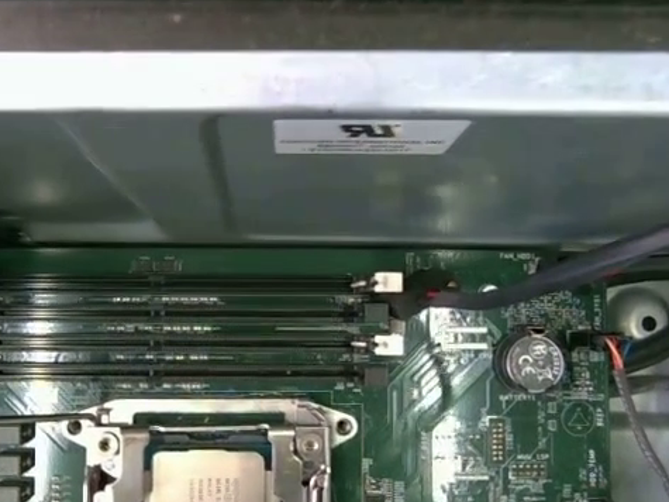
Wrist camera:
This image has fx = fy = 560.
The round coin battery width? Tell me briefly.
2.4 centimetres or so.
Find the depth of the cpu cover. Answer in a sentence.
Its depth is about 18.2 centimetres.
Let me check the distance from the green circuit board near (458, 437) to the cpu cover near (109, 492). Tell me briefly.
Estimated: 12.2 centimetres.
